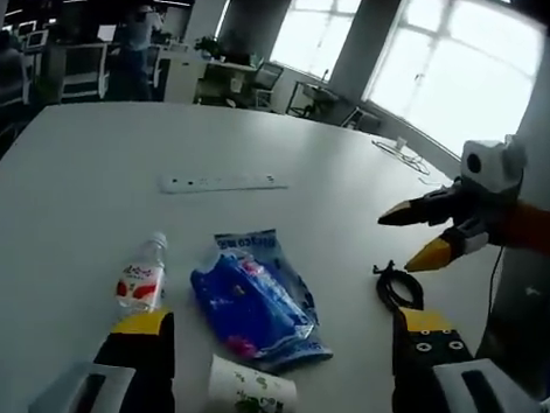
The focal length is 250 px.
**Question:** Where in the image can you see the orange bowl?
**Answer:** not visible

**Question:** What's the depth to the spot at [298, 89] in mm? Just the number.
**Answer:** 3047

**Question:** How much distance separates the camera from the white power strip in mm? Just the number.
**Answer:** 513

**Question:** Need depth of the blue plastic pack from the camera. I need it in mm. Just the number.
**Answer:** 262

